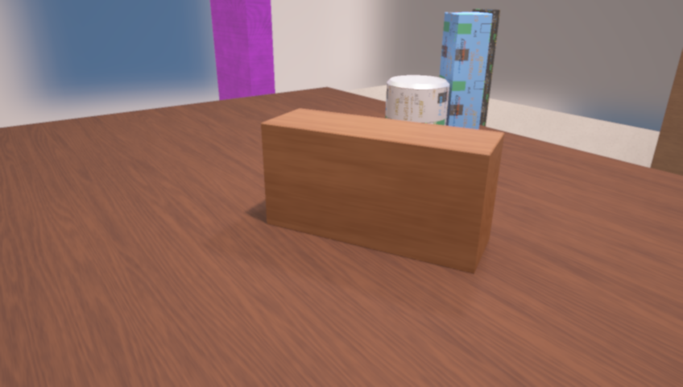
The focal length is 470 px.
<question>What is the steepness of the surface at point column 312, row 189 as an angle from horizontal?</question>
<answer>about 90 degrees</answer>
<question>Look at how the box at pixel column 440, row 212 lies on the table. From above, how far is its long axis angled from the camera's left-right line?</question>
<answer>about 26 degrees</answer>
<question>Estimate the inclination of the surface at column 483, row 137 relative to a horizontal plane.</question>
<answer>about 0 degrees</answer>
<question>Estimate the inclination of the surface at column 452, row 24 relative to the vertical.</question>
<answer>about 0 degrees</answer>
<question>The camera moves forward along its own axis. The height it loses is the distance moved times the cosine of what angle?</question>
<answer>about 67 degrees</answer>
